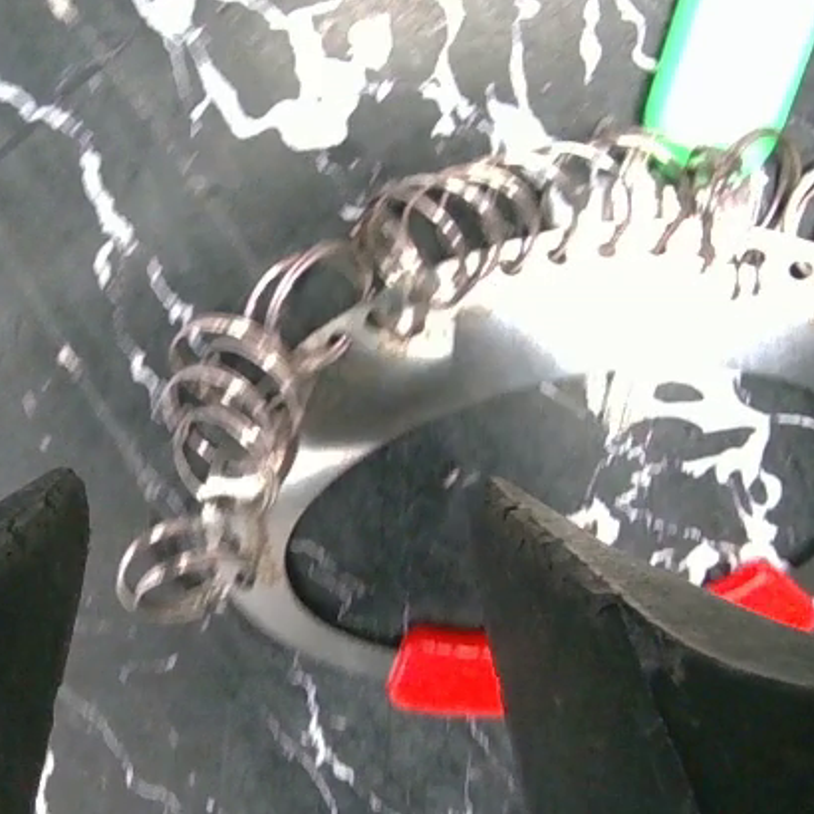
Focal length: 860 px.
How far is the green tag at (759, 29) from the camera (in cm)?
13.2
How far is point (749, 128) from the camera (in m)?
0.139
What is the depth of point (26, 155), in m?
0.153
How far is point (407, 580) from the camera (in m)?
0.170
